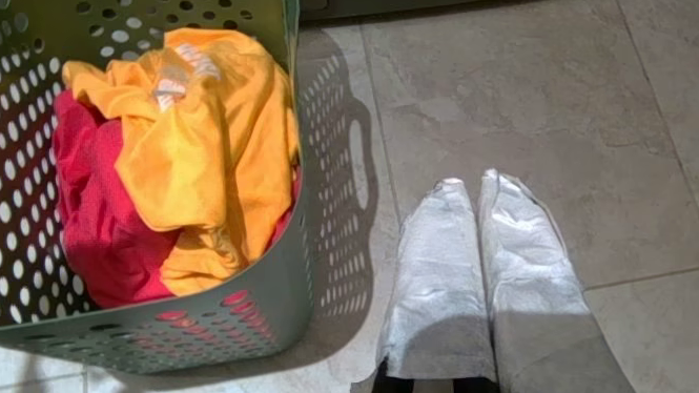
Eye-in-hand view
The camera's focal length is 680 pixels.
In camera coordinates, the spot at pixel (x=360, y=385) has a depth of 26.3 in.
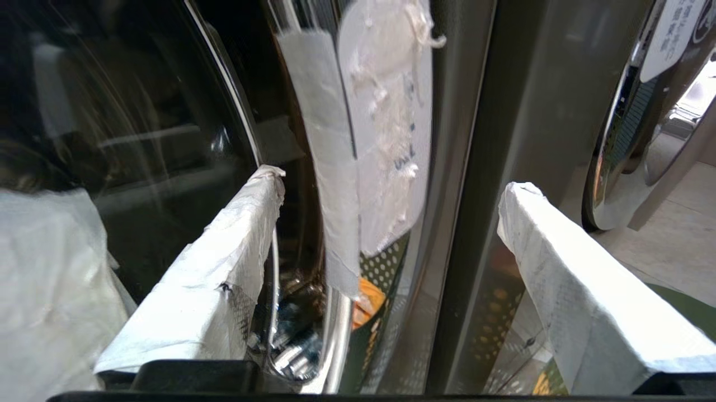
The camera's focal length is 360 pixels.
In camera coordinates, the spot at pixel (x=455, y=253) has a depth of 11.3 in.
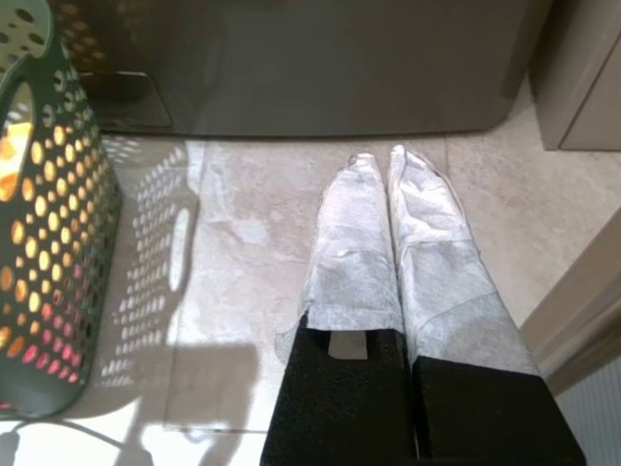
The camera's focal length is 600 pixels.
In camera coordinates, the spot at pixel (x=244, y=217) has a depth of 31.1 in.
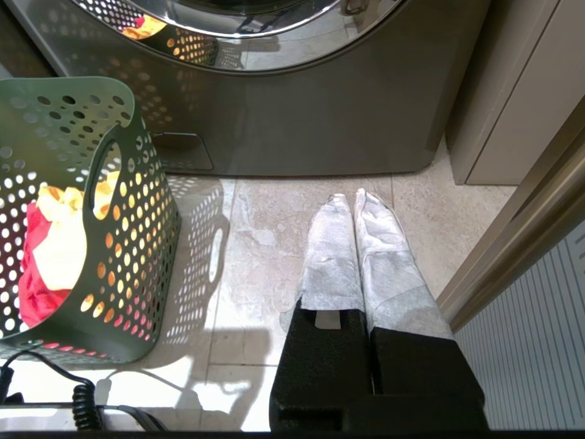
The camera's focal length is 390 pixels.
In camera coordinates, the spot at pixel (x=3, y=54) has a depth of 26.0 in.
